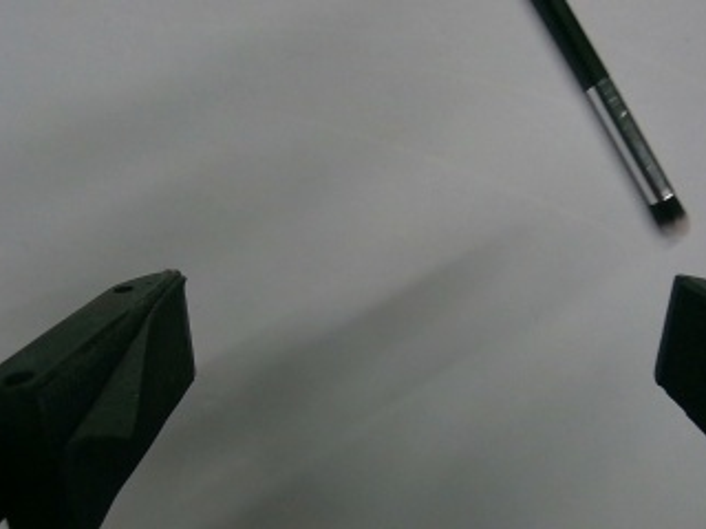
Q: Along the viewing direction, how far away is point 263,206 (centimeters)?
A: 13.0 centimeters.
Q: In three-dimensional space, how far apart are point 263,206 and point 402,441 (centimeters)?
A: 7.4 centimeters.
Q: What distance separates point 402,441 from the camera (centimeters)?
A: 13.0 centimeters.
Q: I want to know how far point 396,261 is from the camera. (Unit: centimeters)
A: 13.3 centimeters.
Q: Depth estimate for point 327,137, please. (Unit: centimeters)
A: 13.3 centimeters.
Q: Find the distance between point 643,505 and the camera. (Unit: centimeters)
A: 13.8 centimeters.
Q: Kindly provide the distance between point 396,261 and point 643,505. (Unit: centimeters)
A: 10.5 centimeters.
